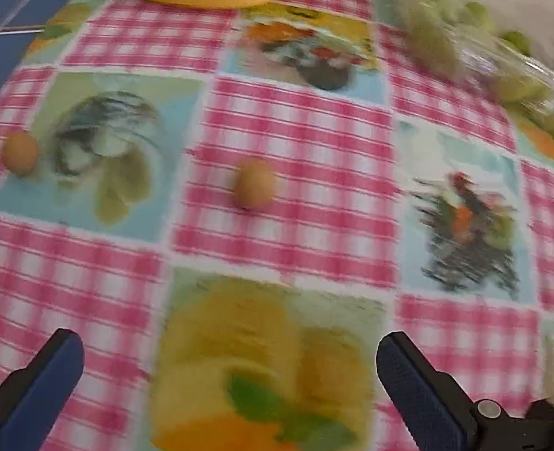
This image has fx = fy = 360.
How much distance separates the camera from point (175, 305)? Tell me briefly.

Point (175, 305) is at a depth of 16.4 cm.

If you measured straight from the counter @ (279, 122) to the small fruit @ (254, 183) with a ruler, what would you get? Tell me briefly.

The counter @ (279, 122) and the small fruit @ (254, 183) are 6.0 cm apart.

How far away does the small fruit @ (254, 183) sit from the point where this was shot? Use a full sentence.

Looking through the camera, the small fruit @ (254, 183) is about 17.4 cm away.

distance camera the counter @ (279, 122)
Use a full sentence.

The distance between the lens and the counter @ (279, 122) is 21.5 cm.

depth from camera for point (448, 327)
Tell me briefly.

The camera's distance to point (448, 327) comes out to 18.1 cm.

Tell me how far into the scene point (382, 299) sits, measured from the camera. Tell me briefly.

The camera sees point (382, 299) at a depth of 18.2 cm.

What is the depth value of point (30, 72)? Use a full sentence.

From the look of it, point (30, 72) is 20.8 cm from the camera.

